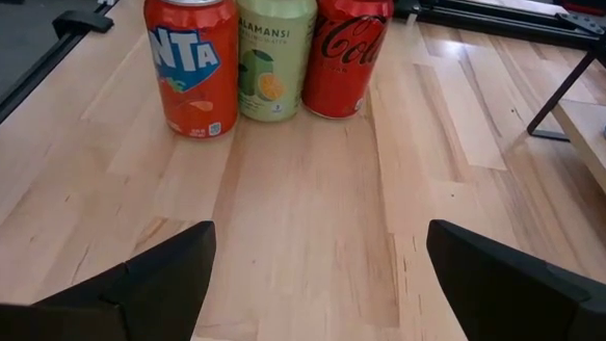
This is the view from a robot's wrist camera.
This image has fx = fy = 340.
camera range to pixel 17,103: 300 millimetres
camera range to pixel 258,237: 250 millimetres
depth to pixel 510,316: 72 millimetres
